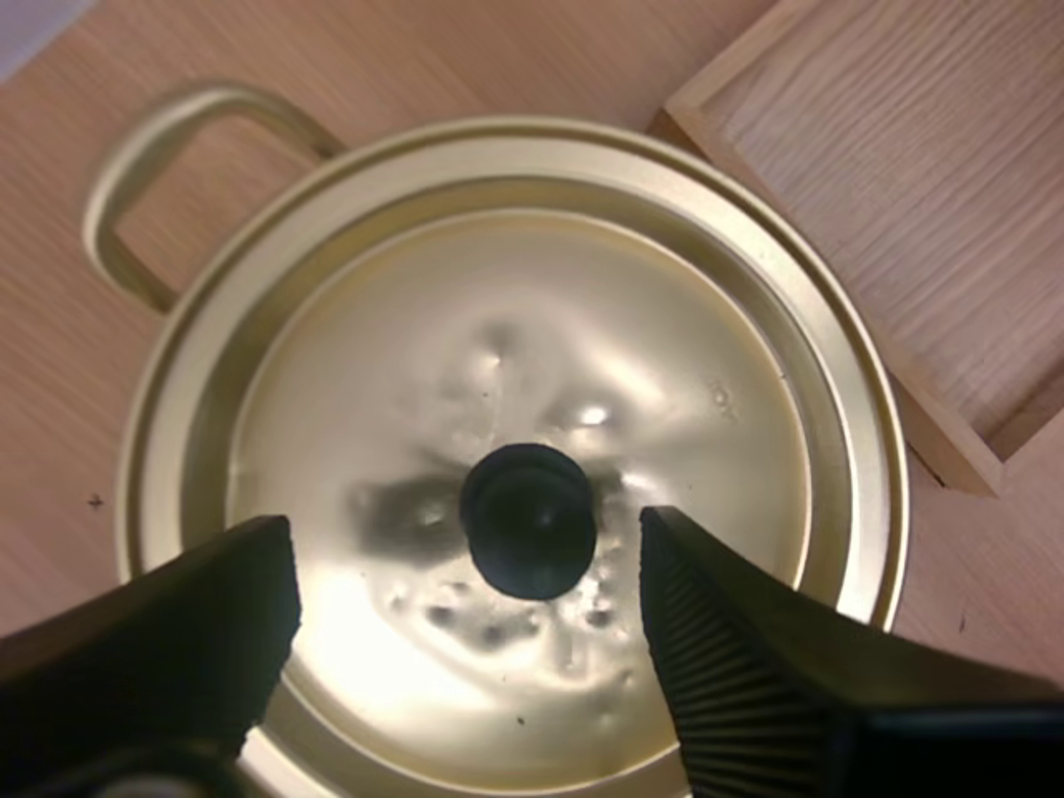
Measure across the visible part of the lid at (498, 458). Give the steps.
Real size ≈ 16.8 cm
Opposite edges: (127, 458), (901, 458)
Size in the image = 901 - 127 = 774 px
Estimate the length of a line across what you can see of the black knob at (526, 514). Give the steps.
Real size ≈ 3.1 cm
Opposite edges: (520, 443), (535, 599)
Size in the image = √((535 - 520)² + (599 - 443)²) = 157 px
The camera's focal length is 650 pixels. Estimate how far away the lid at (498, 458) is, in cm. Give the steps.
Distance = focal length · real size / size in the image = 650 · 16.8 / 774 = 14.1 cm
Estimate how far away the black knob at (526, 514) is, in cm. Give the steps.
Distance = focal length · real size / size in the image = 650 · 3.1 / 157 = 12.8 cm
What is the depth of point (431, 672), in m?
0.139
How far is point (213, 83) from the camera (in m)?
0.206
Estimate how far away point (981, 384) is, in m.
0.215
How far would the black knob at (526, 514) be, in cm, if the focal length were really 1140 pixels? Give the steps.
Distance = focal length · real size / size in the image = 1140 · 3.1 / 157 = 22.5 cm
